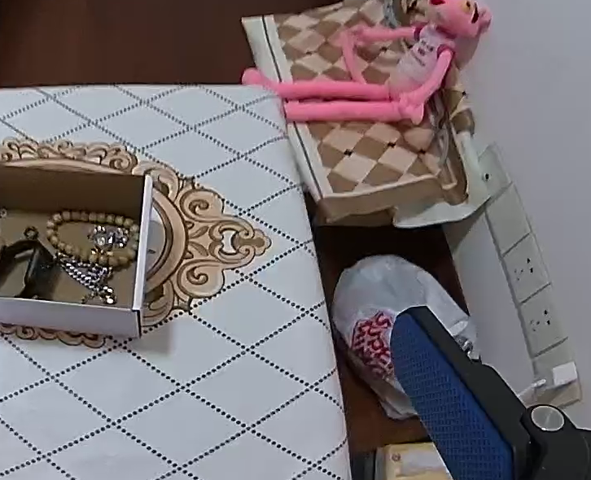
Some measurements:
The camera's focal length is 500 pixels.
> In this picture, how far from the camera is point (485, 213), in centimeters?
I'd say 83.7 centimeters.
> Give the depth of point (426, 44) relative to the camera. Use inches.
I'd say 31.8 inches.
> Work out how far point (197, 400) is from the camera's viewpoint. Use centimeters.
It's roughly 38.3 centimeters from the lens.
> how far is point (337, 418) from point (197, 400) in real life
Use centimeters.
Looks like 11.6 centimeters.
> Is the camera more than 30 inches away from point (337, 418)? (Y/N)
N
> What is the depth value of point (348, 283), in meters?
Depth: 0.879 meters.
